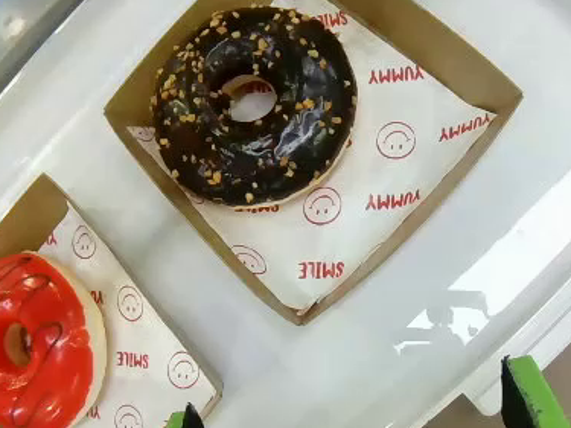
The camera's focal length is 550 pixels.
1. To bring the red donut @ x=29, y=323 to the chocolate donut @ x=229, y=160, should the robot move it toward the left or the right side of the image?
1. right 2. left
1
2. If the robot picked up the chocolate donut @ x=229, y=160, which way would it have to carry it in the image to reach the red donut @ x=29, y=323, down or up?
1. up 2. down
2
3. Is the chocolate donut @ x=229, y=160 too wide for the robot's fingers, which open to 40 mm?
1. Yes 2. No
1
